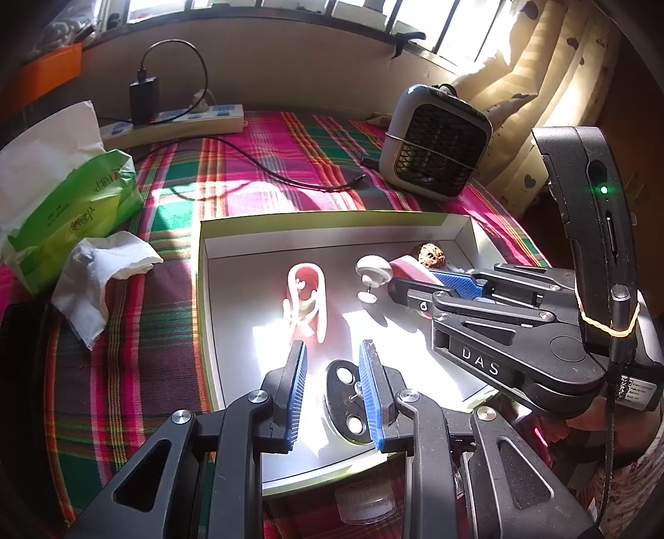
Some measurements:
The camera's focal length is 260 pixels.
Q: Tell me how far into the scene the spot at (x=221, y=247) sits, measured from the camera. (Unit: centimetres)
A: 15.5 centimetres.
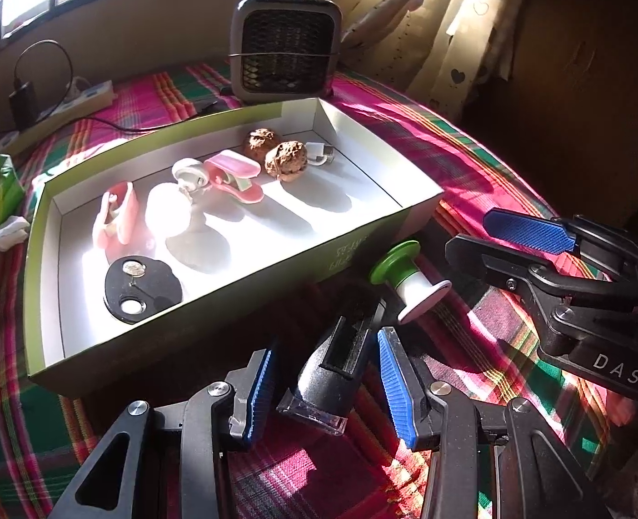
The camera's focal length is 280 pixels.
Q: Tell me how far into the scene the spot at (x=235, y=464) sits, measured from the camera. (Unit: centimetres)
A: 8.9 centimetres.
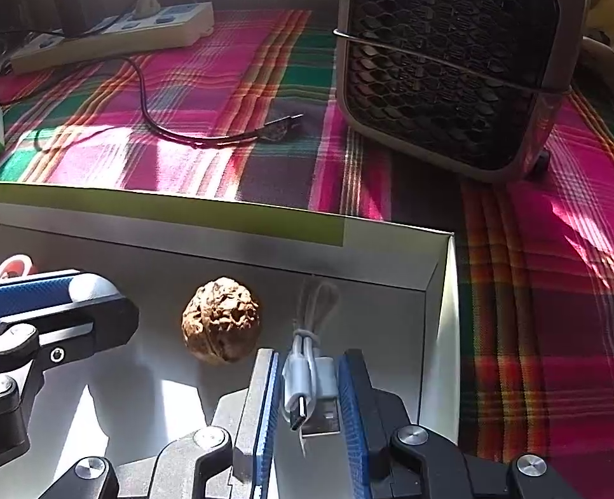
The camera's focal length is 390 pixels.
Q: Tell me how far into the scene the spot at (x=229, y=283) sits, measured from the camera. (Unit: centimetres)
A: 12.8 centimetres.
